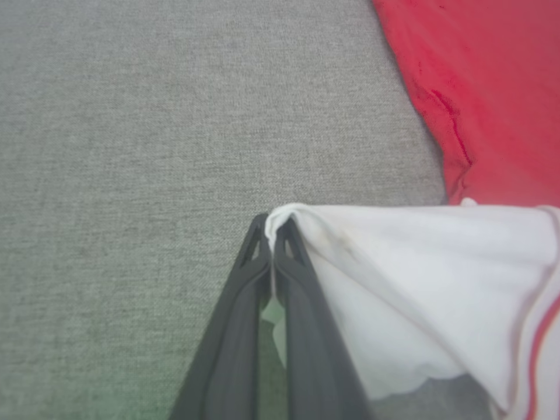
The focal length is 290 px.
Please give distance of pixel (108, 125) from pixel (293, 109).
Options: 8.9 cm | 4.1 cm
8.9 cm

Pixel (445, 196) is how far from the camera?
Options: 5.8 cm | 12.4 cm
12.4 cm

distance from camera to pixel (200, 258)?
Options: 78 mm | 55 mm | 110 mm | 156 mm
110 mm

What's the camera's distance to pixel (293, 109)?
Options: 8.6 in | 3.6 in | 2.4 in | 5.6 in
5.6 in

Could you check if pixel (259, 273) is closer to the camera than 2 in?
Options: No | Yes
No

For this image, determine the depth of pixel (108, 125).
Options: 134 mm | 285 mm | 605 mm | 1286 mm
134 mm

